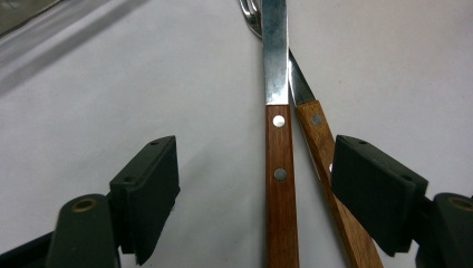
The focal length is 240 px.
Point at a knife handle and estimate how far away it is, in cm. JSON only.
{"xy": [281, 214], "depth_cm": 12.0}
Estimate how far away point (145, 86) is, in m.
0.132
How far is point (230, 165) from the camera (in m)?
0.131
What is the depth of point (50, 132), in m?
0.121
